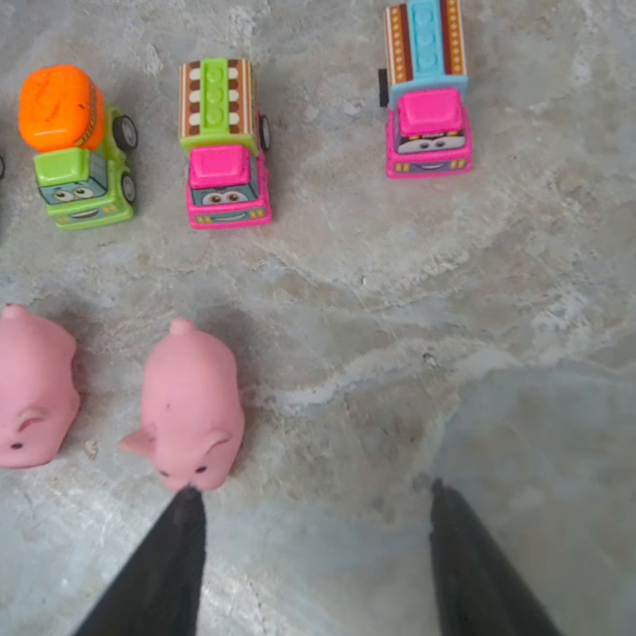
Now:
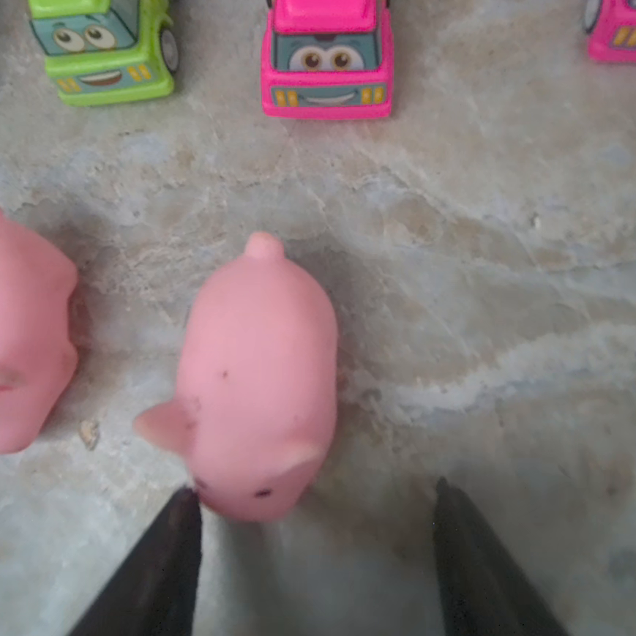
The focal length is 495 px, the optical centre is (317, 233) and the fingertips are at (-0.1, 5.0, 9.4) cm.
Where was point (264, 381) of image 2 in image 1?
[192, 406]
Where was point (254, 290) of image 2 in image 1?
[179, 352]
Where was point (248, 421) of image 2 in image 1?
[185, 431]
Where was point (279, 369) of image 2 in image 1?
[200, 398]
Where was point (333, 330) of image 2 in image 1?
[233, 367]
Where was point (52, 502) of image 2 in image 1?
[69, 497]
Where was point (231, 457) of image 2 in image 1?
[178, 452]
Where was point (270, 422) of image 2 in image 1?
[198, 429]
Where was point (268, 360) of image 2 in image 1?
[193, 393]
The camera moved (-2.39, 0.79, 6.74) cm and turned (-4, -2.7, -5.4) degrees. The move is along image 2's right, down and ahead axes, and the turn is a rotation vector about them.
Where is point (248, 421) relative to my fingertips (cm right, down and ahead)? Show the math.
Same point in image 1: (185, 431)
Lens distortion: small, but non-square pixels can throw off triangulation
Estimated depth: about 8.4 cm
Right of the camera: about -1.2 cm
Down from the camera: about 3.0 cm
From the fingertips = (right, down, depth) - fingertips = (-1.2, 3.0, 8.4) - (-0.1, 5.0, 9.4) = (-1.1, -2.0, -1.0) cm
Between the fingers? no
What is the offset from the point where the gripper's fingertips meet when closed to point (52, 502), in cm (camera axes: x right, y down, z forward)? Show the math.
Same point in image 1: (69, 497)
Lens distortion: small, but non-square pixels can throw off triangulation
Estimated depth: about 11.3 cm
Right of the camera: about -6.0 cm
Down from the camera: about 5.8 cm
From the fingertips = (right, down, depth) - fingertips = (-6.0, 5.8, 11.3) - (-0.1, 5.0, 9.4) = (-5.9, 0.8, 1.9) cm
Between the fingers? no
